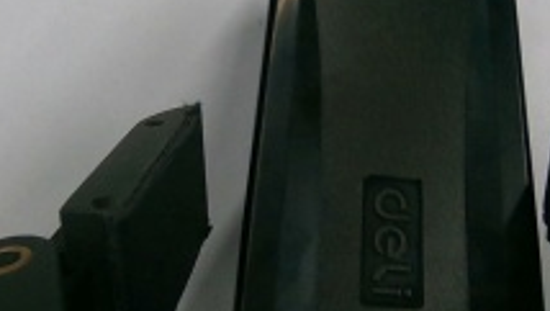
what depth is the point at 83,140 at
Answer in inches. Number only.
5.1

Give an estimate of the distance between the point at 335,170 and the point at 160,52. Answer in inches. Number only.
2.7

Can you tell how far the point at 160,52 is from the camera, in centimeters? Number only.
13.6

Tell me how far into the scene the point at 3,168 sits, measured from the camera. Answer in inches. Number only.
5.1

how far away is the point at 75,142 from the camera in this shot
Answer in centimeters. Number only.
13.0

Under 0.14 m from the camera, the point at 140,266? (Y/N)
Y

